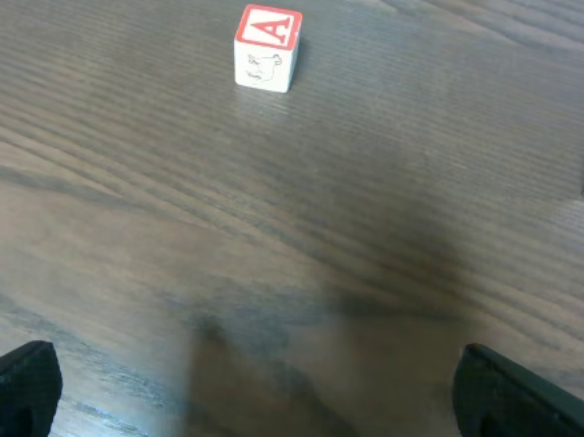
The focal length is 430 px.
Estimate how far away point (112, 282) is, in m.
0.19
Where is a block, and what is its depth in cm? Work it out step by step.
Position in the image: (269, 28)
Opposite edges: (259, 87), (272, 7)
Apparent size = √((272 − 259)² + (87 − 7)²) = 81 px
Actual size ≈ 4.1 cm
Distance = focal length × actual size / apparent size = 430 × 4.1 / 81 = 21.8 cm
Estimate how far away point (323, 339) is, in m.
0.18
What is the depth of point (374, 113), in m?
0.23
